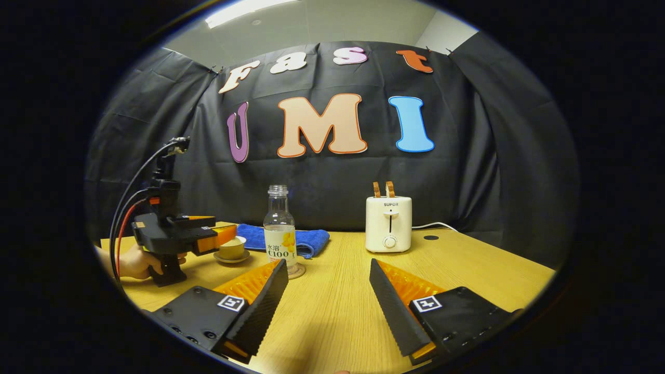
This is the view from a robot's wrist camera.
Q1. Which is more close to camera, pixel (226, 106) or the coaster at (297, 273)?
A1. The coaster at (297, 273).

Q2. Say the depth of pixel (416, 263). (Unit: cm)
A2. Approximately 33.9 cm.

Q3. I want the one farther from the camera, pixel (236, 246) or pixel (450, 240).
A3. Pixel (450, 240).

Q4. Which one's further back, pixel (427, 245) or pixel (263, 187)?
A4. Pixel (263, 187).

